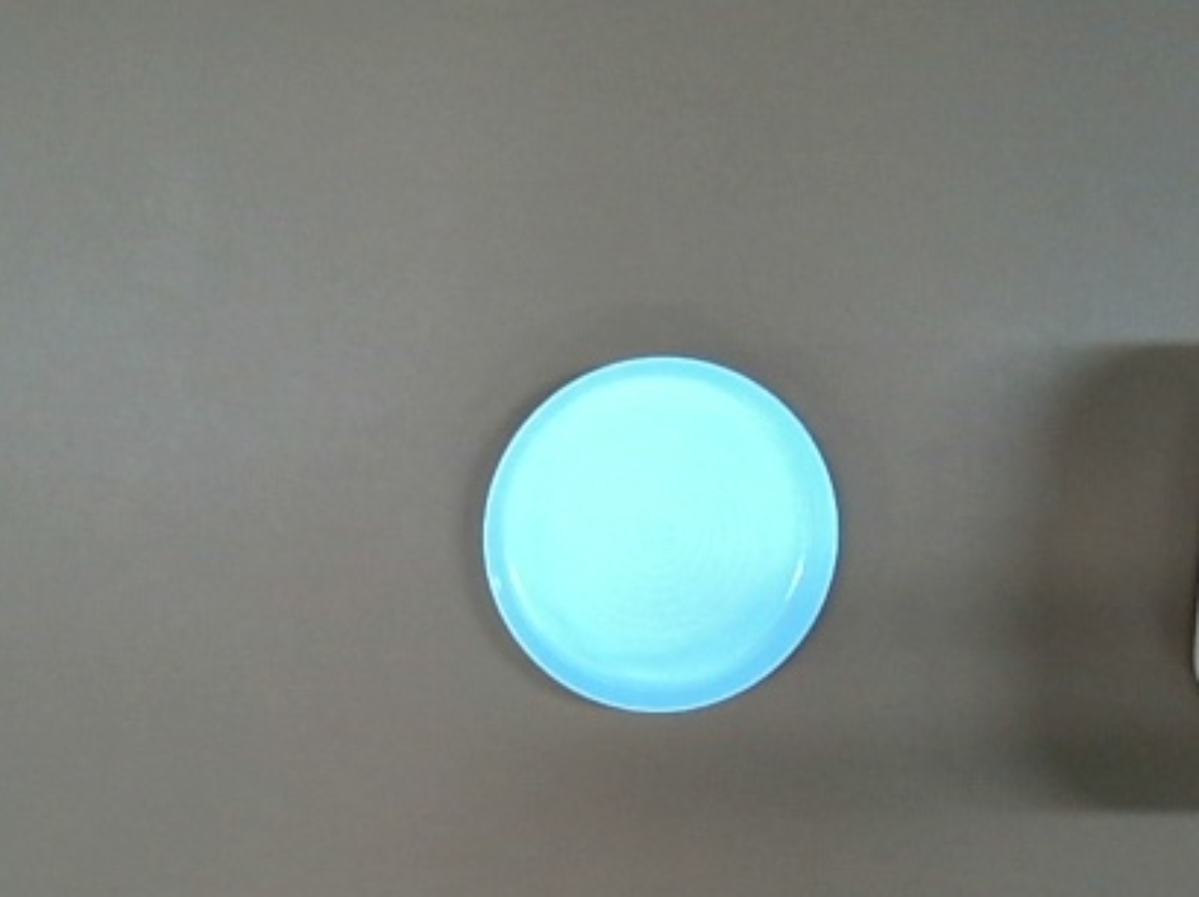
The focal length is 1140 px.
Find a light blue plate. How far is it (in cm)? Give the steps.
Pixel: (661, 526)
Opposite edges: (485, 534), (836, 534)
Size in the image = 836 - 485 = 351 px
Physical size: about 18.5 cm
Depth = focal length * physical size / size in the image = 1140 * 18.5 / 351 = 60.1 cm
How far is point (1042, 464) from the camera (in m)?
0.61
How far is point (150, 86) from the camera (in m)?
0.58
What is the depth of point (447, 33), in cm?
57.9
